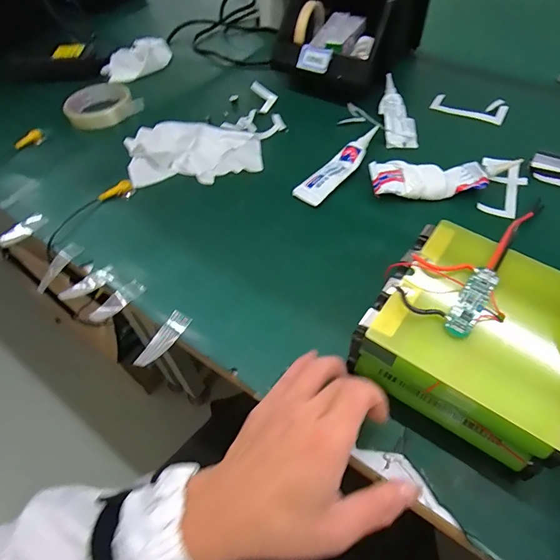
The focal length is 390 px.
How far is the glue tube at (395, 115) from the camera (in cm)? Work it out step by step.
Edges: (388, 72), (405, 148)
Real span ≈ 11.1 cm
Apparent span = √((405 - 388)² + (148 - 72)²) = 78 px
Depth = focal length · real span / apparent span = 390 · 11.1 / 78 = 55.5 cm
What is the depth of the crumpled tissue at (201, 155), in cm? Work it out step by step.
Edges: (129, 156), (261, 150)
Real span ≈ 17.2 cm
Apparent span = √((261 - 129)² + (156 - 150)²) = 132 px
Depth = focal length · real span / apparent span = 390 · 17.2 / 132 = 50.8 cm
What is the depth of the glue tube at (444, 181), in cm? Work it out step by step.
Edges: (368, 164), (519, 164)
Real span ≈ 17.6 cm
Apparent span = 519 - 368 = 151 px
Depth = focal length · real span / apparent span = 390 · 17.6 / 151 = 45.5 cm
